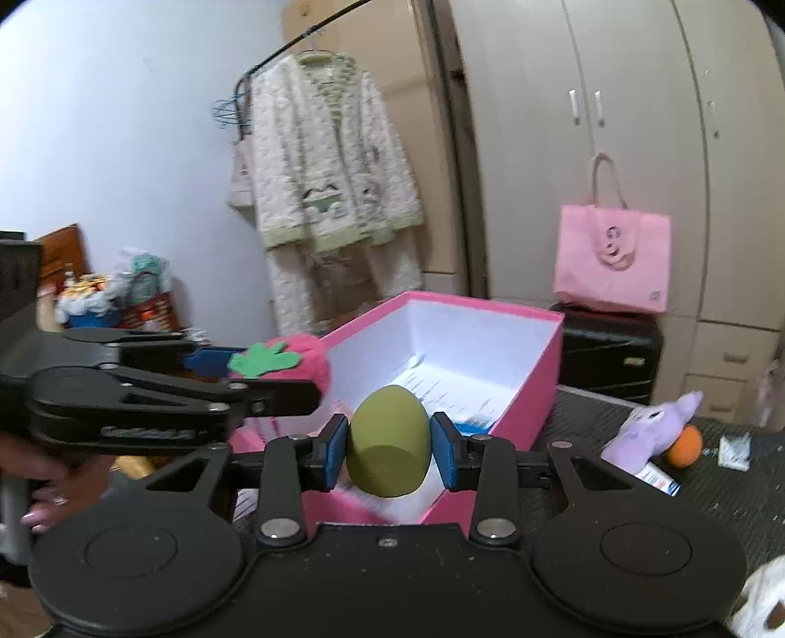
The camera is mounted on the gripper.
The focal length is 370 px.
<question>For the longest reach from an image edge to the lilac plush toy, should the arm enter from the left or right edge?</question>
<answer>left</answer>
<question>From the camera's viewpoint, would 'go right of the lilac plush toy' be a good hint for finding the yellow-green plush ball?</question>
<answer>no</answer>
